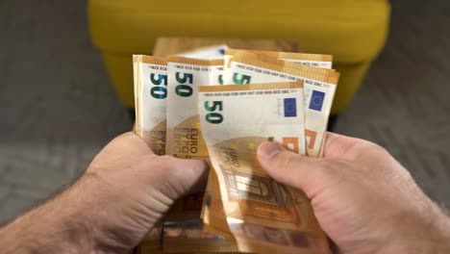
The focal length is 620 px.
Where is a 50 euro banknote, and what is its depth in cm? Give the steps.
Location: (288, 73)
Endpoints: (237, 55), (329, 114)
Span in the image = sqrt((329 - 237)**2 + (114 - 55)**2) = 109 px
Real span ~ 8.0 cm
Depth = focal length * real span / span in the image = 620 * 8.0 / 109 = 45.5 cm
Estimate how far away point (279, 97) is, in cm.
43.9
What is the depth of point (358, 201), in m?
0.400
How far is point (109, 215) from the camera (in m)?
0.403
